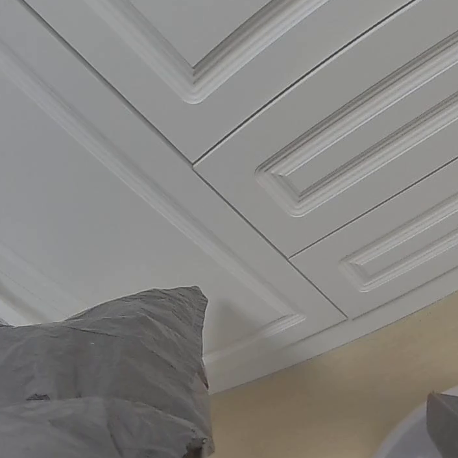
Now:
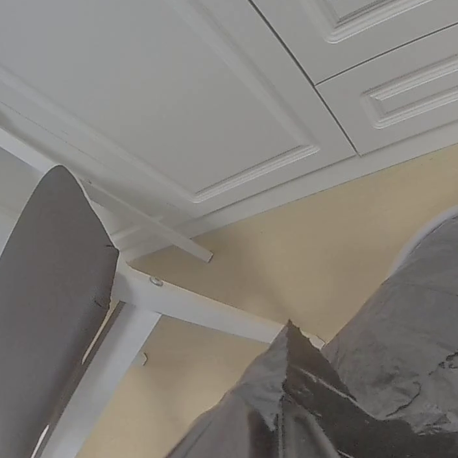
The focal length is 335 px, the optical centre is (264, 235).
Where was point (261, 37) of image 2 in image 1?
[226, 218]
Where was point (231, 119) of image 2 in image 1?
[210, 294]
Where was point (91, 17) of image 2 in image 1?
[65, 200]
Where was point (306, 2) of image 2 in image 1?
[264, 180]
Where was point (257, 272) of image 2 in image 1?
[253, 445]
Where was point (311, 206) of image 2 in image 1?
[308, 373]
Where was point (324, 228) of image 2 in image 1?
[320, 397]
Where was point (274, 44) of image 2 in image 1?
[240, 223]
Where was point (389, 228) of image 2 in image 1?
[390, 396]
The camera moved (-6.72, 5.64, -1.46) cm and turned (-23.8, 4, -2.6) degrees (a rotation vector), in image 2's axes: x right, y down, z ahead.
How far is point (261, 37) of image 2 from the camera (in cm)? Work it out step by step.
Match in image 1: (226, 218)
Lens distortion: too large to triangulate
Depth by eye ≈ 38.4 cm
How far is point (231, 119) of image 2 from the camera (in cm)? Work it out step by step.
Match in image 1: (210, 294)
Lens distortion: small
Corrected for the turn = (210, 294) rotated by (23.8, -4, 2.6) degrees = (185, 149)
Disparity in x = 185 − 231 = -46 px
Pixels from centre = 185 − 264 = -79 px
Depth = (focal length × move right − pixels from centre × move ahead) / disparity = (335 × (-6.72) − (-79) × (-1.46)) / (-46) = (-2251.2 − 115.34) / (-46) = -2366.54 / (-46) = 51.4 cm
